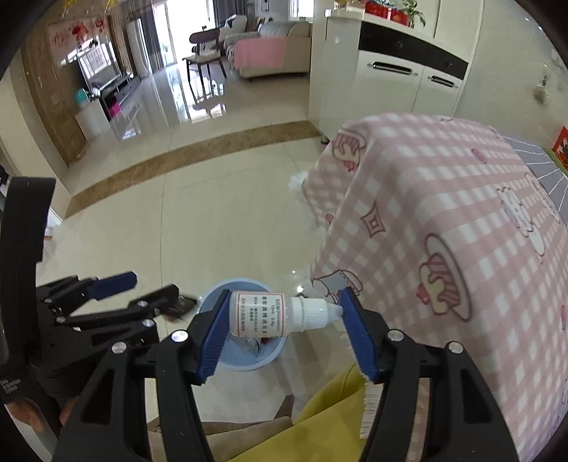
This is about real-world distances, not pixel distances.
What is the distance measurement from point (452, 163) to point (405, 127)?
0.172 ft

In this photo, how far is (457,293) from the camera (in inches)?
3.45

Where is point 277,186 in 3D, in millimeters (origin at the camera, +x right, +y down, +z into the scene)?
(-45, -264, 1105)

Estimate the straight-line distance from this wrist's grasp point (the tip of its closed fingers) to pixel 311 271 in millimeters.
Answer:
157

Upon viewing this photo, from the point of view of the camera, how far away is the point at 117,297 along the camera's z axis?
760 millimetres

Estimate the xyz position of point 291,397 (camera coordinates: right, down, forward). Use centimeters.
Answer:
(1.8, 52.3, 58.1)

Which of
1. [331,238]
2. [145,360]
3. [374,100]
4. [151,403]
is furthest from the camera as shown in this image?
[374,100]

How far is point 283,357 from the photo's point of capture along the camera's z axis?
0.684m

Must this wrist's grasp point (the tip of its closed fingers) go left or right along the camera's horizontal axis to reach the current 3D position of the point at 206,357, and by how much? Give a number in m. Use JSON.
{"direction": "left", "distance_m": 0.031}

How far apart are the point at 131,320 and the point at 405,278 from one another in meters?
0.182

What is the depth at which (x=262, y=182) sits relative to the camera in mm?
1122

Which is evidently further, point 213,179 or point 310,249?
point 213,179

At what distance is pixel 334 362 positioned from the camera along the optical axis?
0.673 metres

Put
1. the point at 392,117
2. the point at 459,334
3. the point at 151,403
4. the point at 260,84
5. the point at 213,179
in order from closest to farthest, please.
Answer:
the point at 459,334 < the point at 392,117 < the point at 151,403 < the point at 213,179 < the point at 260,84

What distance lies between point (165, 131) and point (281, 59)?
153.0cm

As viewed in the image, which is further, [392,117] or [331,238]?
[331,238]

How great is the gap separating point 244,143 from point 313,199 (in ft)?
3.969

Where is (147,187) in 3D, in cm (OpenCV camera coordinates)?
(-85.8, -31.5, 113.0)

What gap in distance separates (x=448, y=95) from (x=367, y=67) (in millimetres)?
675

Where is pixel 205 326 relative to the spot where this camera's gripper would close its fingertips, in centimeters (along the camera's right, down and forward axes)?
(-3.5, 0.0, -4.7)

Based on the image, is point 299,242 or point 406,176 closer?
point 406,176

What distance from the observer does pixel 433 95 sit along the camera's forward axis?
850 millimetres

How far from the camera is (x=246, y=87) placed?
6.491ft

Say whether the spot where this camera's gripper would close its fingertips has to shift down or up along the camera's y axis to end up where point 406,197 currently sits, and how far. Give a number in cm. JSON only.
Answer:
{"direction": "up", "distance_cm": 6.2}

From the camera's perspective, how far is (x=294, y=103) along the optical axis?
1700mm

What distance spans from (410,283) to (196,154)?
57.37 inches

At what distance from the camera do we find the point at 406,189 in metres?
0.121
